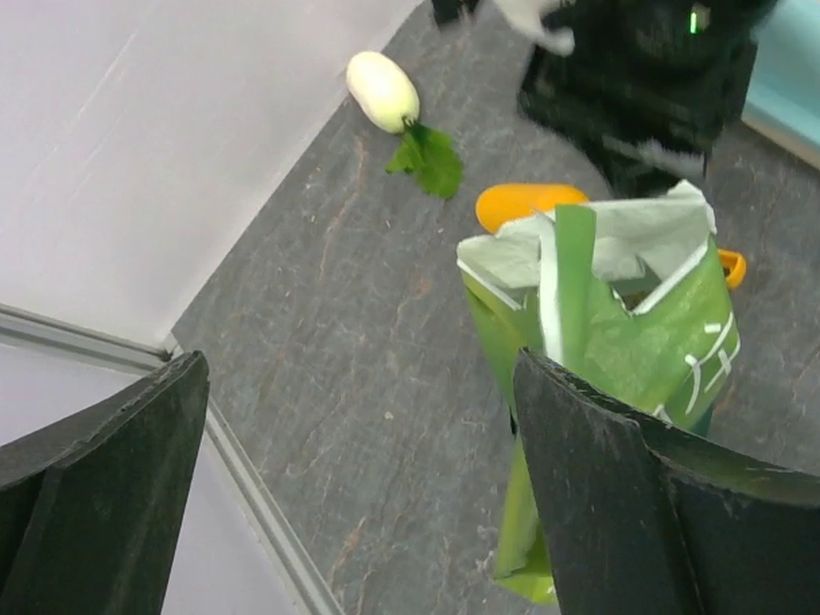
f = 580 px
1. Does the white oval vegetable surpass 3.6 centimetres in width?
Yes
